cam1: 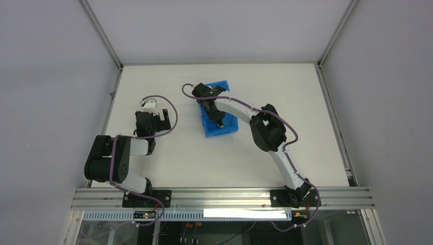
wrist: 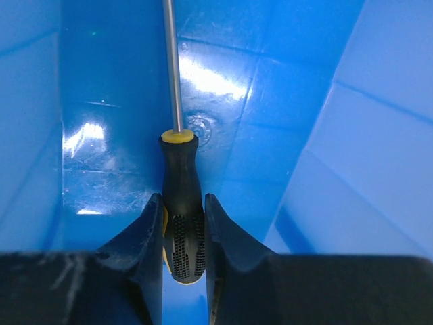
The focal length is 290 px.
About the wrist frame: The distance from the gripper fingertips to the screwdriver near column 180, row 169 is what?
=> approximately 0.8 in
